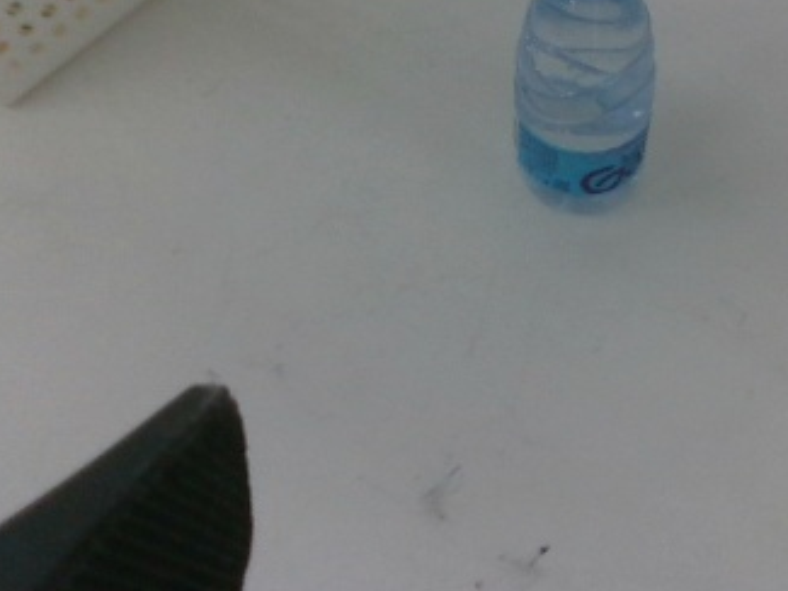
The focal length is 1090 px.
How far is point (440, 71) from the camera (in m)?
0.61
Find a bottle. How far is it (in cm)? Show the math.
Position in the image: (583, 52)
Edge pixels: (517, 62), (653, 62)
Size in the image = 653 - 517 = 136 px
Real size: about 6.1 cm
Depth = focal length * real size / size in the image = 1090 * 6.1 / 136 = 48.9 cm
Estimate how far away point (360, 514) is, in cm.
47.9
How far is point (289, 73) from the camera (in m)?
0.61
